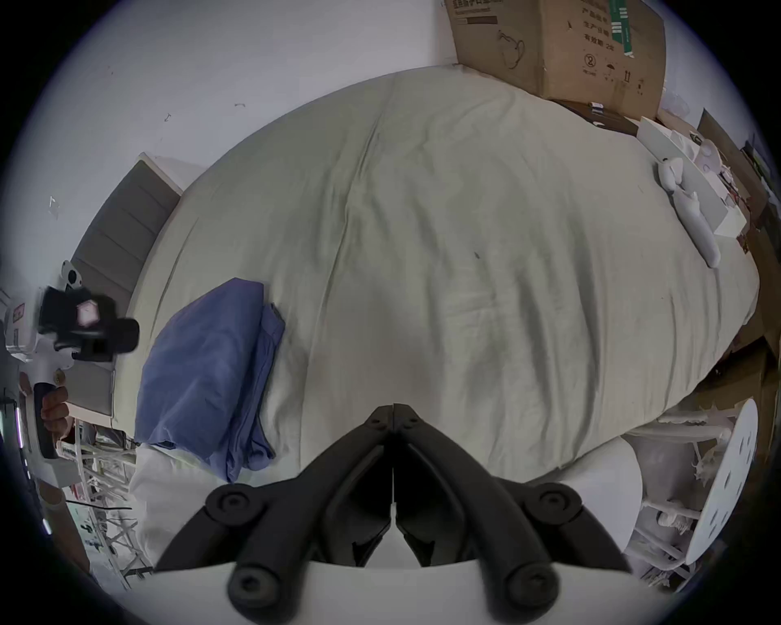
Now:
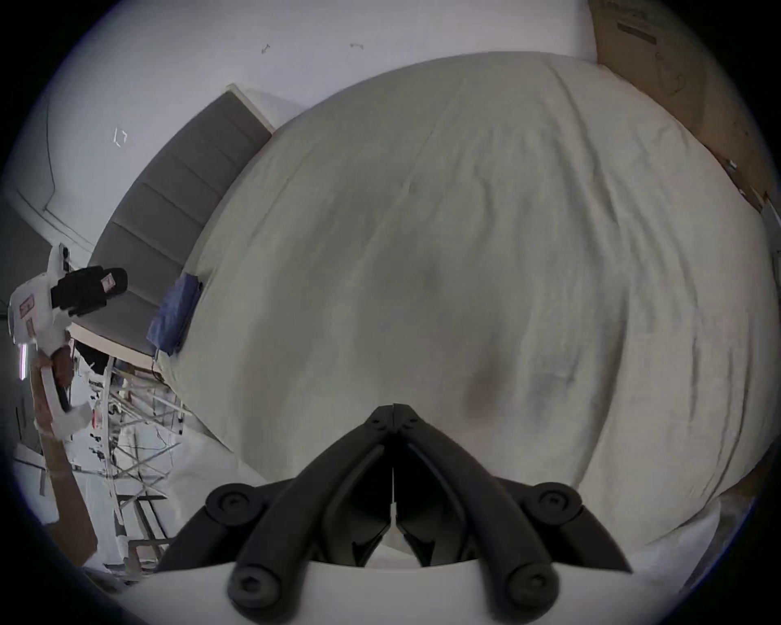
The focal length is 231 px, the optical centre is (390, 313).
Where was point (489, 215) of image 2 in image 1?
[270, 248]
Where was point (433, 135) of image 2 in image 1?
[262, 192]
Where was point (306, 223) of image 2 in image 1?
[189, 281]
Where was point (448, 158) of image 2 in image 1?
[262, 211]
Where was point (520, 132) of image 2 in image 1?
[315, 169]
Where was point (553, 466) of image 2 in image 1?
[296, 407]
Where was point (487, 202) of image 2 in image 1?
[271, 239]
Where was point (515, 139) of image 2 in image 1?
[309, 178]
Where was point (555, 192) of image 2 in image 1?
[315, 213]
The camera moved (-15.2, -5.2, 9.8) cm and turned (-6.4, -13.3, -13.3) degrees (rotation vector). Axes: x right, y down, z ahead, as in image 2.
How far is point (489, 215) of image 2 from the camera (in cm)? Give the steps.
In image 1: (270, 248)
Lens distortion: too large to triangulate
Estimated depth ≈ 17.9 cm
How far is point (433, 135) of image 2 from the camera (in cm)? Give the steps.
In image 1: (262, 192)
Lens distortion: too large to triangulate
Estimated depth ≈ 25.6 cm
